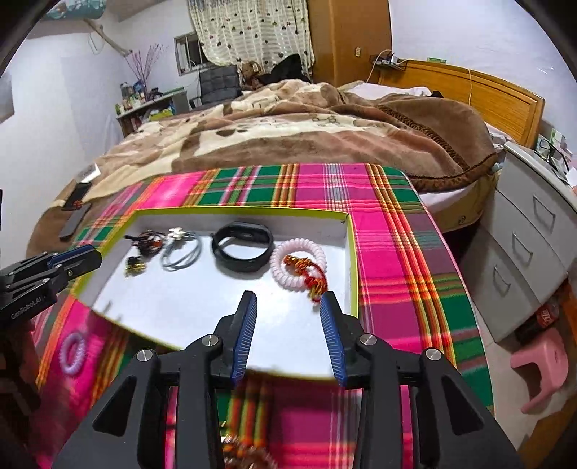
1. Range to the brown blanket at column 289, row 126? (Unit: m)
Roughly 0.714 metres.
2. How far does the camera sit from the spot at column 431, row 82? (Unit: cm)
Depth: 90.7 centimetres.
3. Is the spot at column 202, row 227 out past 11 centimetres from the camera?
yes
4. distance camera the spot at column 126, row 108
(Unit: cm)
Approximately 162.8 centimetres.
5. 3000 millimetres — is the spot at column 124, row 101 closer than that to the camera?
yes
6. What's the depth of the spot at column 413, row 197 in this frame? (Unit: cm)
Estimated at 27.8 centimetres.
